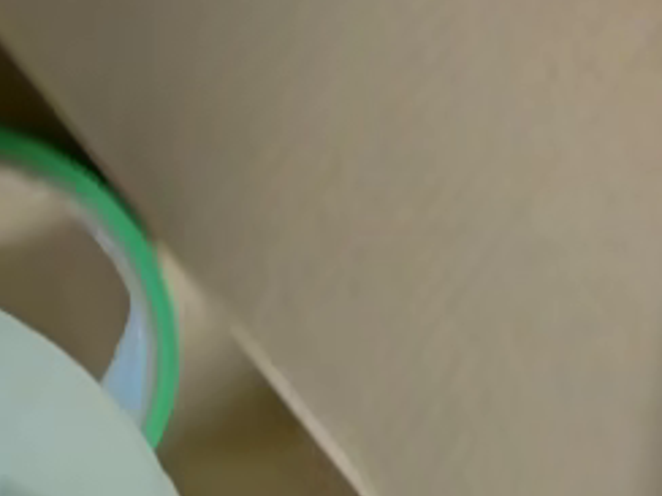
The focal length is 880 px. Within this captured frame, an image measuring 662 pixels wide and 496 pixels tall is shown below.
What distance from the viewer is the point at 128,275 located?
0.682 feet

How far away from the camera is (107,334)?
21.4 cm

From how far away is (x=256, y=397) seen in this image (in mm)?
228

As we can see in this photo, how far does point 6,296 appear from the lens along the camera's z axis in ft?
0.67

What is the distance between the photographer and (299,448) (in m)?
0.23

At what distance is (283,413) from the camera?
23.2 cm

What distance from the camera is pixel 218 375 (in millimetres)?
224

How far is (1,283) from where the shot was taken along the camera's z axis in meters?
0.20
